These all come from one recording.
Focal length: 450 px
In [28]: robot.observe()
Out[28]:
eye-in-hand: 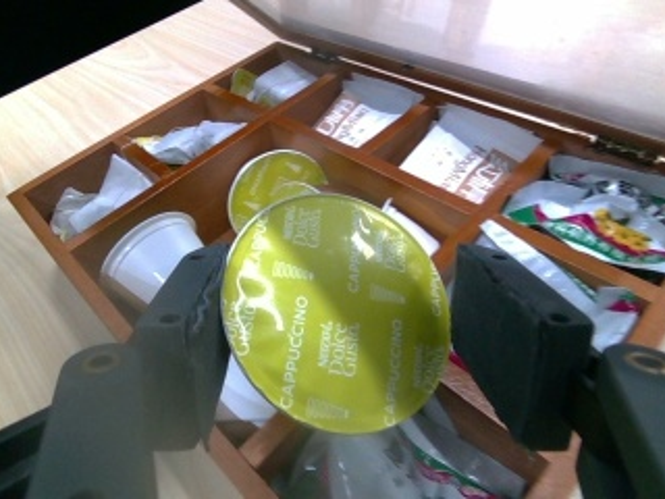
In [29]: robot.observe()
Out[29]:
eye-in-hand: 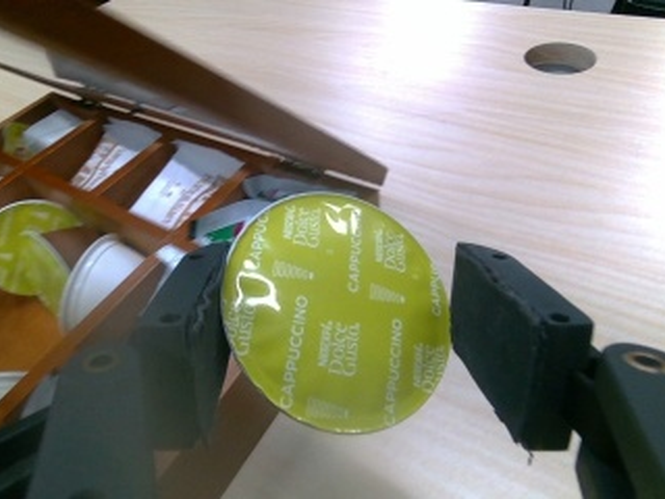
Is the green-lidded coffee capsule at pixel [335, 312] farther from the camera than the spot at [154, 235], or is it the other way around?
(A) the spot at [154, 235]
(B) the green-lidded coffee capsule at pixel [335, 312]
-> (A) the spot at [154, 235]
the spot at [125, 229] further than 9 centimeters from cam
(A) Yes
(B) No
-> (A) Yes
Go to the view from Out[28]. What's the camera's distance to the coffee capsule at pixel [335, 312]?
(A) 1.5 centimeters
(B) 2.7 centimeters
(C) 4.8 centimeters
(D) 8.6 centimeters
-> (D) 8.6 centimeters
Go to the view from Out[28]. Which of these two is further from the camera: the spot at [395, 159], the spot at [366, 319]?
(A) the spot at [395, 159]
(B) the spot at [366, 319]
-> (A) the spot at [395, 159]
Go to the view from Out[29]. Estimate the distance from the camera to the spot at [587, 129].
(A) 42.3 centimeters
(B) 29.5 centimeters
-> (B) 29.5 centimeters
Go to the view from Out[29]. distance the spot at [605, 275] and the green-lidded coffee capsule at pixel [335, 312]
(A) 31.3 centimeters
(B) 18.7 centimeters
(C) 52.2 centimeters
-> (B) 18.7 centimeters
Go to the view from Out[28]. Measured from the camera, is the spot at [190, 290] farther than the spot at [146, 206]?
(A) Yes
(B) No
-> (B) No
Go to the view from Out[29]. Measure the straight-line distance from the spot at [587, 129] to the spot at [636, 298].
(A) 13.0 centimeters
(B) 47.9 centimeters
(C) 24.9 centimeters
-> (A) 13.0 centimeters
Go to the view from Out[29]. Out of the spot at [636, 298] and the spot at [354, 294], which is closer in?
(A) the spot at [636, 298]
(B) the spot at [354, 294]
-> (B) the spot at [354, 294]
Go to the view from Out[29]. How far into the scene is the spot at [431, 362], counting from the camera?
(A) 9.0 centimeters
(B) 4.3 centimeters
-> (A) 9.0 centimeters
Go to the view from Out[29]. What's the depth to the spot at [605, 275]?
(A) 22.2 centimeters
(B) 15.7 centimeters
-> (A) 22.2 centimeters
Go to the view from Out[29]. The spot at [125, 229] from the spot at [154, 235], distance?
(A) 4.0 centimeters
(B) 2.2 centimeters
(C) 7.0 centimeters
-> (B) 2.2 centimeters
